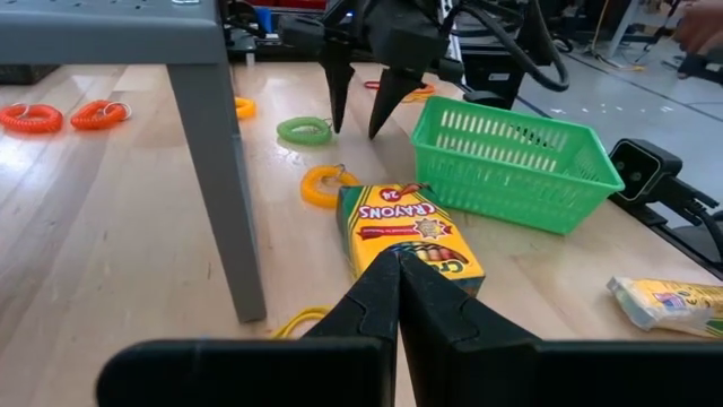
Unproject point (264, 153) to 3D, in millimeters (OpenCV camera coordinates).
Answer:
(-96, -51, 352)

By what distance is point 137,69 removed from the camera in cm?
49.8

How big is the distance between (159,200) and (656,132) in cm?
342.4

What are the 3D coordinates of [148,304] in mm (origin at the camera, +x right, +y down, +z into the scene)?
(-123, 56, 206)

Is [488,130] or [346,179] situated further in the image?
[488,130]

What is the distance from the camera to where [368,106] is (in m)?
0.469

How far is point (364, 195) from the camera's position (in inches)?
10.36

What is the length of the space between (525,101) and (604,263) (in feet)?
10.292

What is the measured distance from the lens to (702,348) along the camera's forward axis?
3.5 cm

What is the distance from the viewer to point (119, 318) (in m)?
0.198

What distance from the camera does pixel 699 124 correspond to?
289.9 cm

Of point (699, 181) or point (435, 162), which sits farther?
point (699, 181)

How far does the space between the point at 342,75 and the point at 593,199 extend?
0.230m

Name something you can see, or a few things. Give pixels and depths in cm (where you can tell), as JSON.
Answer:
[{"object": "crayon packet", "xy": [409, 230], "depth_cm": 23.7}, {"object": "green basket", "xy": [514, 161]}]

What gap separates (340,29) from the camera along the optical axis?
0.325 metres

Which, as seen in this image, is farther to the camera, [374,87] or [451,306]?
[374,87]

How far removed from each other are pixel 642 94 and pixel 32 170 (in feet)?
14.403

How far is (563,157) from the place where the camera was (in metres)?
0.342
